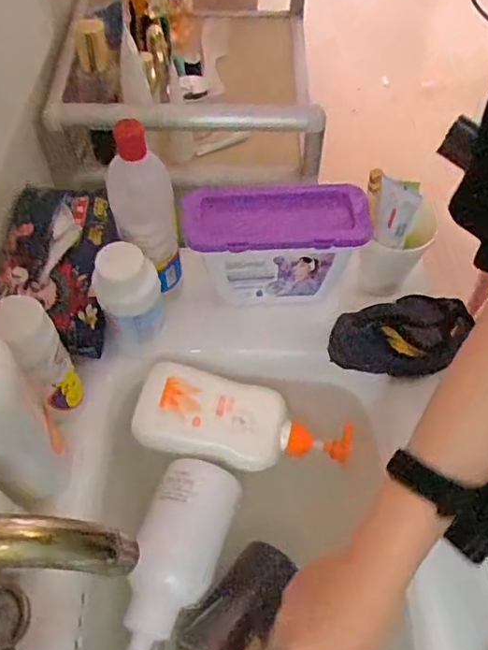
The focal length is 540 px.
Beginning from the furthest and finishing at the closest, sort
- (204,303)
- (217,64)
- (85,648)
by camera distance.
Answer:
(217,64) → (204,303) → (85,648)

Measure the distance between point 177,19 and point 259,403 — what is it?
601 millimetres

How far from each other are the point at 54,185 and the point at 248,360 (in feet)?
1.254

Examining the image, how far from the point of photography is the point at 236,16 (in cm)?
91.8

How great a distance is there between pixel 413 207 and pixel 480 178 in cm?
40.3

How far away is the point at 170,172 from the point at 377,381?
15.45 inches

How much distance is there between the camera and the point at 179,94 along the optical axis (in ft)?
2.406

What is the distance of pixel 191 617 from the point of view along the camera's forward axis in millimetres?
467

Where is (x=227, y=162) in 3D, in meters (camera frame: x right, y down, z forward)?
(-0.021, -0.211, 0.715)

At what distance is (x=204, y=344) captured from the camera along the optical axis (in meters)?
0.635

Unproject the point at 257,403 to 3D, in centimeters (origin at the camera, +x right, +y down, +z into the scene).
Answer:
(1.4, 8.1, 56.1)

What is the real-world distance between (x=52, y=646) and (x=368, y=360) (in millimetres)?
378

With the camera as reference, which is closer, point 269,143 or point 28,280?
point 28,280

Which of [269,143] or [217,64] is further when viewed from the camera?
[217,64]

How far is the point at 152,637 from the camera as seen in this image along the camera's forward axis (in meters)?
0.457

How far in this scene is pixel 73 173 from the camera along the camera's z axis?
2.376 feet

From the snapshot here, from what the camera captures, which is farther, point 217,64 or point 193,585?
point 217,64

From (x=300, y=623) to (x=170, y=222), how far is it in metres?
0.357

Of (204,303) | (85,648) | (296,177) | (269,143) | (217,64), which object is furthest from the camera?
(217,64)

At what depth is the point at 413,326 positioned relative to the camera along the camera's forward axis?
529mm

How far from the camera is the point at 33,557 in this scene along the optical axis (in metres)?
0.239

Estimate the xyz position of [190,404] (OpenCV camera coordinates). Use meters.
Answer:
(-0.054, 0.080, 0.546)

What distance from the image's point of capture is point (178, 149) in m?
0.698
